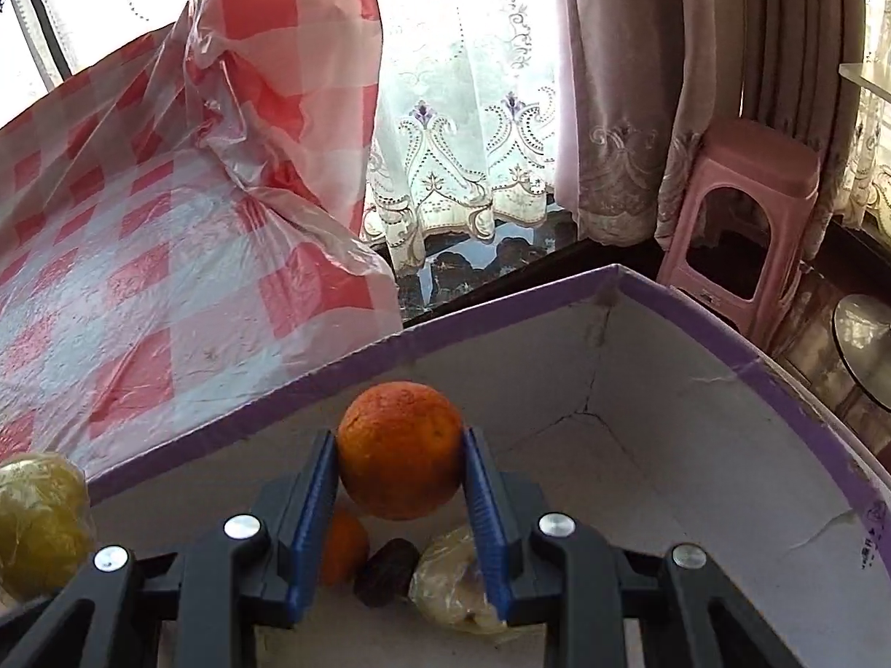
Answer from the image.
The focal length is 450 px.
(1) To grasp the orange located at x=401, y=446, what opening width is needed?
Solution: 3.2cm, roughly.
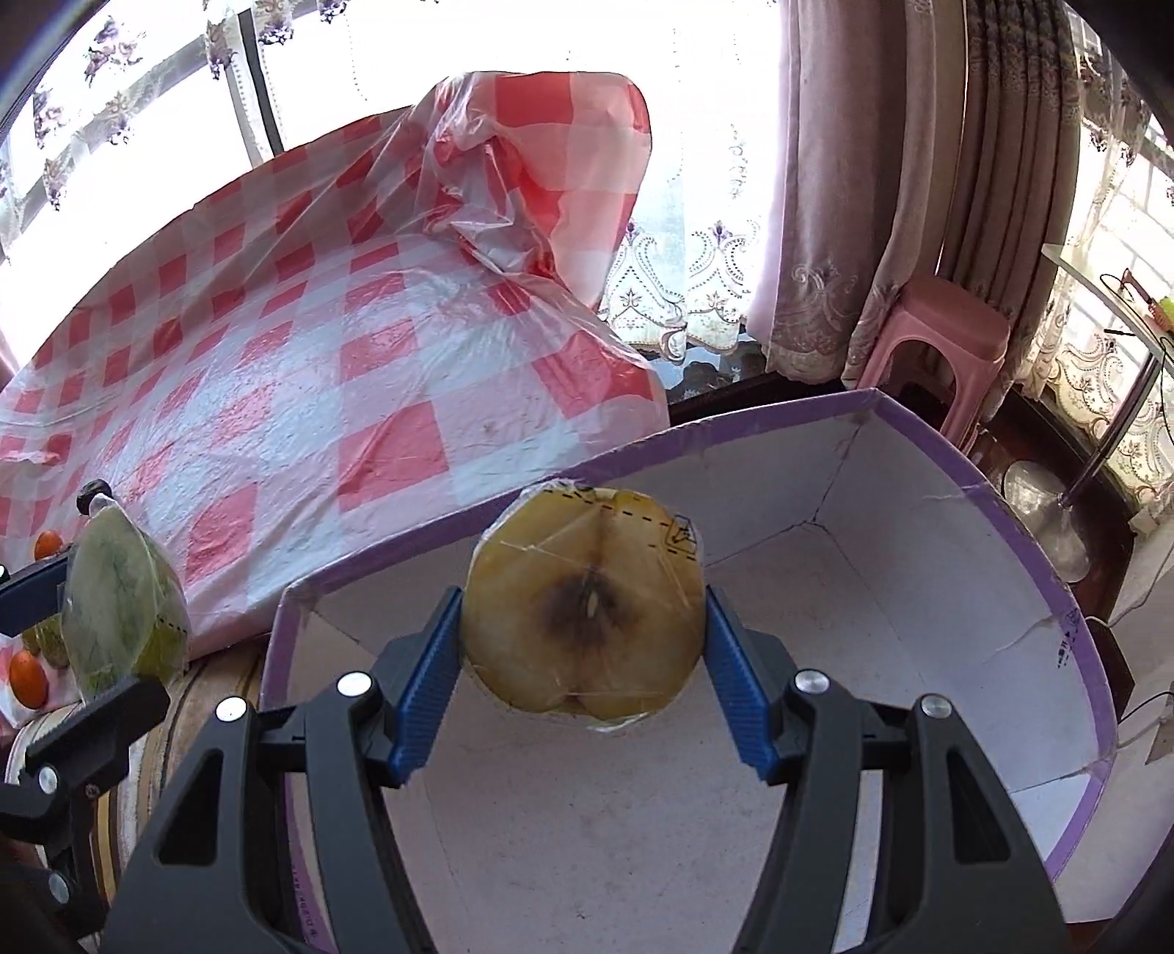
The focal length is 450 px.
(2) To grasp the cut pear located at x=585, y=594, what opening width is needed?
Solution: 5.8cm, roughly.
